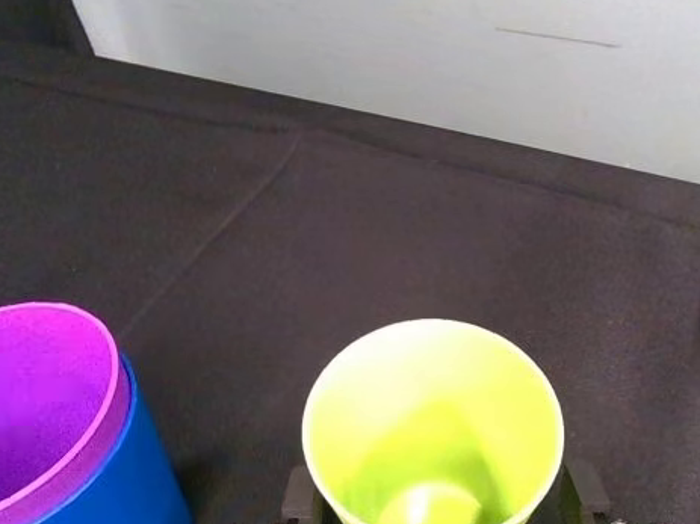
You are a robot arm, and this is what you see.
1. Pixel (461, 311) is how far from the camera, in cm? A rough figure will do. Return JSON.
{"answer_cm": 27}
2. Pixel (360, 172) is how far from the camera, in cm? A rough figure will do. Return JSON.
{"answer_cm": 36}
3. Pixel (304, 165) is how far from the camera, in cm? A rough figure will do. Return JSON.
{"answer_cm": 37}
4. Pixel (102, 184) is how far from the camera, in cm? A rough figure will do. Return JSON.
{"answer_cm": 38}
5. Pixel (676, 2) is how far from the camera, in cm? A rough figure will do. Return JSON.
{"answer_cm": 50}
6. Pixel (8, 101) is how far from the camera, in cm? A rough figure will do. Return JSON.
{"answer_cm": 47}
